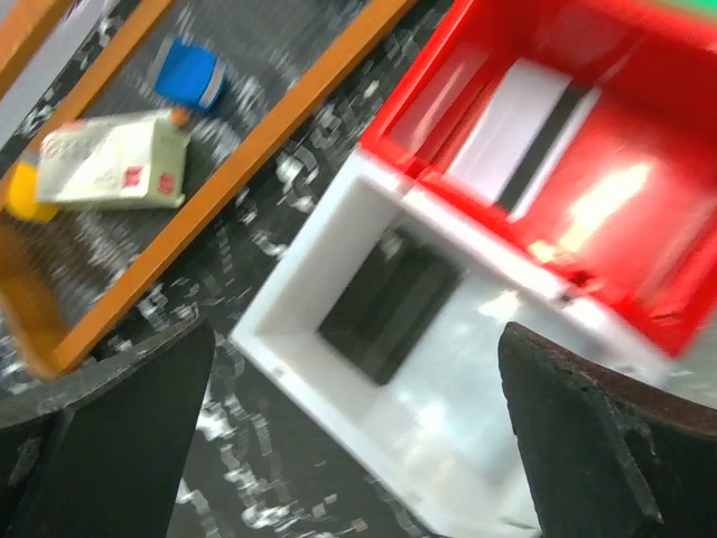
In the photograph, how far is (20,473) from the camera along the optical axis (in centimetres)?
6.6

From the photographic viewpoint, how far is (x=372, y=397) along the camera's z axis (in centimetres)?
28.2

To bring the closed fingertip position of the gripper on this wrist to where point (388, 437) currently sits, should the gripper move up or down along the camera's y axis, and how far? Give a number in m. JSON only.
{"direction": "down", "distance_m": 0.064}

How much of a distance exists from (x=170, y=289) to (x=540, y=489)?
32.3 centimetres

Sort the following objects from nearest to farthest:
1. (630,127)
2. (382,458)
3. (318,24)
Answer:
1. (382,458)
2. (630,127)
3. (318,24)

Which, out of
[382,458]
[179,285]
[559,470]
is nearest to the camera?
[559,470]

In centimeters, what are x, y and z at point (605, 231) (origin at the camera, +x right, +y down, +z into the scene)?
(13.6, -2.1, 26.5)

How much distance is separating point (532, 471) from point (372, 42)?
0.273 meters

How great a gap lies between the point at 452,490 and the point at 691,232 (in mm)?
180

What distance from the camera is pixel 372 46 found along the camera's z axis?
312 mm

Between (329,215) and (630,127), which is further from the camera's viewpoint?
(630,127)

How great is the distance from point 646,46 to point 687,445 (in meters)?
0.219

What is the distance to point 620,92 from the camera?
26.6 cm

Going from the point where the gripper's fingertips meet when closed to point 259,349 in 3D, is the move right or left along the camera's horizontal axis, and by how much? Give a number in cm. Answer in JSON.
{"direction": "left", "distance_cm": 4.9}

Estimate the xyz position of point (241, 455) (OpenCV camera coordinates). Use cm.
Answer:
(-8.2, 13.0, 33.6)

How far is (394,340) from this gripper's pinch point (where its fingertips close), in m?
0.156

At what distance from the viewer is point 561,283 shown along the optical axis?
0.200 metres

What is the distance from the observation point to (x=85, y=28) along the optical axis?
0.424m

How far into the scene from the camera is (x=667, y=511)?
0.068m

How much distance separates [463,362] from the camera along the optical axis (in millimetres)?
286

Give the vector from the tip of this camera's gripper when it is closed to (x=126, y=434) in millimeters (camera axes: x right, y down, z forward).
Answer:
(-45, 14, -53)

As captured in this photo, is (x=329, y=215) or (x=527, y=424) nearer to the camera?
(x=527, y=424)

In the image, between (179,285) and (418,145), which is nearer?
(418,145)

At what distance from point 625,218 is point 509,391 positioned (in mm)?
171

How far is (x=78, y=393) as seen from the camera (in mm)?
87

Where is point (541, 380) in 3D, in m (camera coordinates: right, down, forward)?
(0.043, 0.026, 0.114)

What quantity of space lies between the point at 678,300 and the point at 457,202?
0.351 feet
